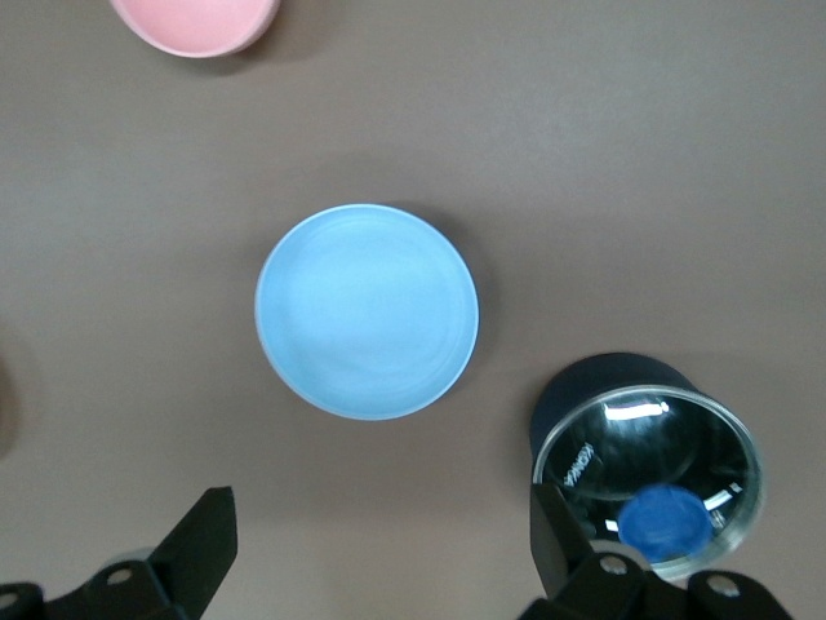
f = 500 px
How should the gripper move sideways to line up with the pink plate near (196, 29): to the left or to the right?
left

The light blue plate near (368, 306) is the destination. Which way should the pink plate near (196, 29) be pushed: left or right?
right

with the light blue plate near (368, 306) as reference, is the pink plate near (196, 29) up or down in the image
up

